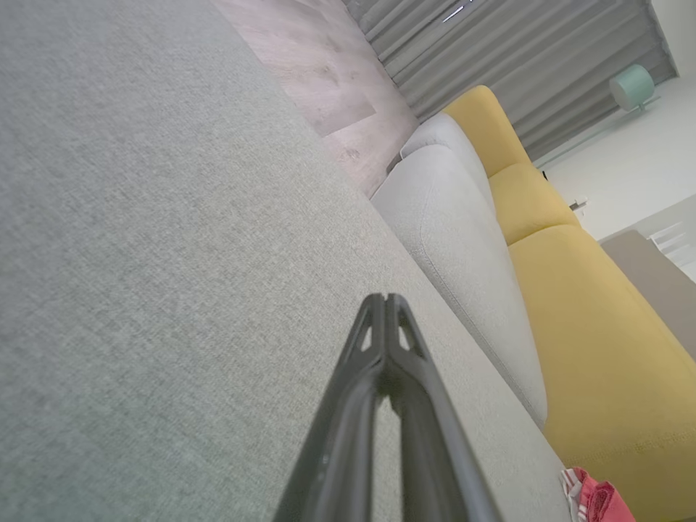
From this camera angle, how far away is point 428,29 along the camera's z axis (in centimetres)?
314.3

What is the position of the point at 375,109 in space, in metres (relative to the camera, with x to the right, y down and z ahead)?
(0.180, -0.969, 2.291)

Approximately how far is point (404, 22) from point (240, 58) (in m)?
3.49

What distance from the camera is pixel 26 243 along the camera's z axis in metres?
0.12

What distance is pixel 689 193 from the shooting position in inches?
60.49

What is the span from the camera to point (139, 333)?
13.8 centimetres

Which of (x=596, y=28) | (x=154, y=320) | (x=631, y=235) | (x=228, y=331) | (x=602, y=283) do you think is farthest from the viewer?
(x=596, y=28)

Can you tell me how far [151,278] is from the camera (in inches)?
5.98

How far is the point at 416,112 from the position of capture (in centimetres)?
346.7

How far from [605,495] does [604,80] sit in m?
3.74

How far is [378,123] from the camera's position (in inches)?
84.25

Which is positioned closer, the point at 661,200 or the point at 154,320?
the point at 154,320

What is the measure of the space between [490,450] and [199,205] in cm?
30.2

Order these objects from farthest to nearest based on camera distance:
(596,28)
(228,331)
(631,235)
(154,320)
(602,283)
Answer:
(596,28), (631,235), (602,283), (228,331), (154,320)

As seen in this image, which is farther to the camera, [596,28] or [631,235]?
[596,28]

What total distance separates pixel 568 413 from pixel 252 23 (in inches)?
64.22

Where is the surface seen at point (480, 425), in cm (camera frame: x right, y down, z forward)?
(12.1, 15.1, 30.7)

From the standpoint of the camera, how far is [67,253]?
13.3 cm

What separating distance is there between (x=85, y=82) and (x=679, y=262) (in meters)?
2.23

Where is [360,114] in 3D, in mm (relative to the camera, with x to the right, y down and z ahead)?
(71, -790, 1949)

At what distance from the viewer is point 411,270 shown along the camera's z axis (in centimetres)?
39.5

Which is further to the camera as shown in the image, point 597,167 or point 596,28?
point 596,28

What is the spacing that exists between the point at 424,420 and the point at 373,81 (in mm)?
2907
